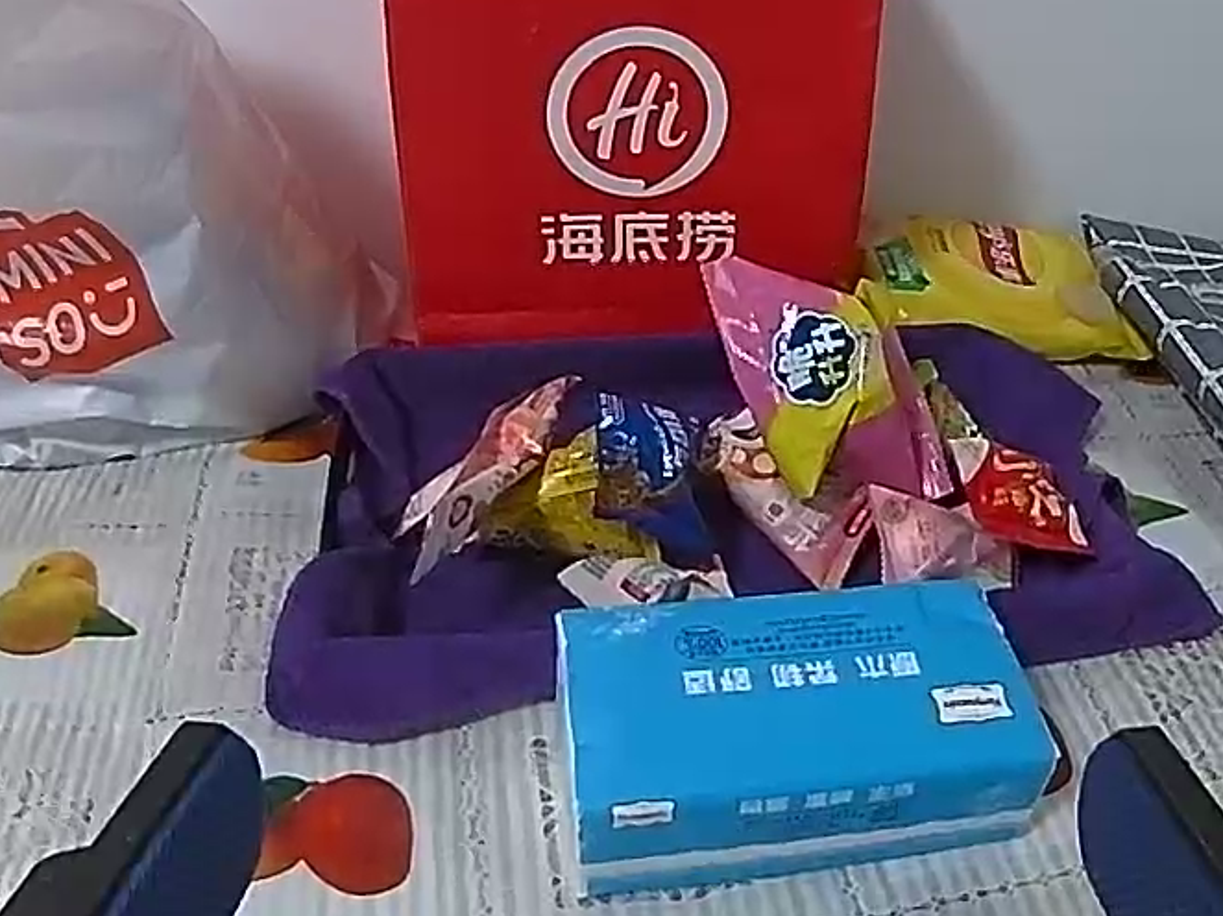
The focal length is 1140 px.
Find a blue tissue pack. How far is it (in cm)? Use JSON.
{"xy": [808, 726], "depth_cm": 34.4}
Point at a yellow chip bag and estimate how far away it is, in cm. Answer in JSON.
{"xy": [1024, 285], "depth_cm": 63.8}
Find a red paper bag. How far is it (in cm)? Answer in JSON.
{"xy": [623, 43], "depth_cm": 49.5}
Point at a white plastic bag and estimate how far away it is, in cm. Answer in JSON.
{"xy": [48, 192], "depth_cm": 42.7}
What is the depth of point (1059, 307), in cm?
63.1
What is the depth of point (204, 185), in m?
0.464
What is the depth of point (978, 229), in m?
0.663
